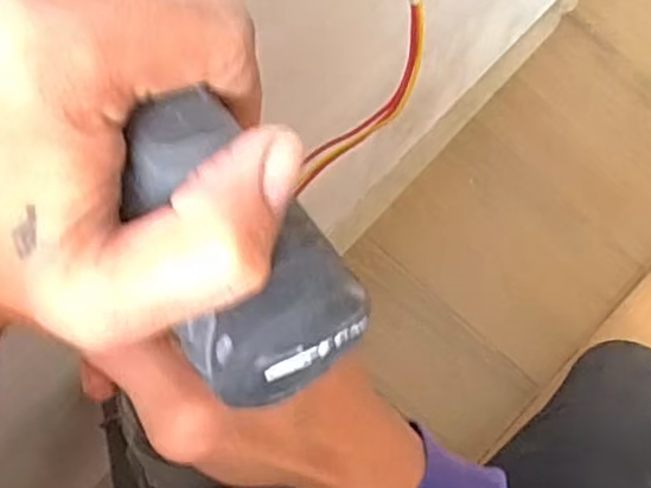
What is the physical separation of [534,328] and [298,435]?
65.4 centimetres

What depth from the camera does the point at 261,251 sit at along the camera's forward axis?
16.5 cm

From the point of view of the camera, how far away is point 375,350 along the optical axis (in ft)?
2.774

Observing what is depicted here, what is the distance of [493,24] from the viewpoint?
81.5 cm

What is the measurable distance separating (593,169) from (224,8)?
0.775 metres

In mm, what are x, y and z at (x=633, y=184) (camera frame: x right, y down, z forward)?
(382, -76, 857)

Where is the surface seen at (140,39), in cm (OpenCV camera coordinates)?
(-3.7, -4.2, 17.2)

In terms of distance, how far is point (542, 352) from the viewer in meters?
0.823

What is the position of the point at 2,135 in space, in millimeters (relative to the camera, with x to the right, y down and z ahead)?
(-63, -20, 165)

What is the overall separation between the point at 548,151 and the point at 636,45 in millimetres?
190

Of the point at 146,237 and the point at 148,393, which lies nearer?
the point at 146,237

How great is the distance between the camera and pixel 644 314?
2.664 ft

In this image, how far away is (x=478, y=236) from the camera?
2.852 ft

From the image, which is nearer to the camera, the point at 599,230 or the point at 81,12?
the point at 81,12

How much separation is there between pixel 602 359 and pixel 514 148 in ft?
1.054

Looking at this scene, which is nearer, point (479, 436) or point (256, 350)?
point (256, 350)

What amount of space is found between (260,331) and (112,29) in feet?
0.228

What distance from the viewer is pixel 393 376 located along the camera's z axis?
0.839 m

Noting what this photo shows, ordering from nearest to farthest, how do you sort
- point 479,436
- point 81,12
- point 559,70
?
point 81,12 < point 479,436 < point 559,70

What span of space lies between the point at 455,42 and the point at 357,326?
631 mm

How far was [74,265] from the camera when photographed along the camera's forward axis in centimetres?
16.8

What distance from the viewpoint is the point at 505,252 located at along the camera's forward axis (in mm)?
861

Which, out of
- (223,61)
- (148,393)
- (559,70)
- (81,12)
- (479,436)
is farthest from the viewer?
(559,70)
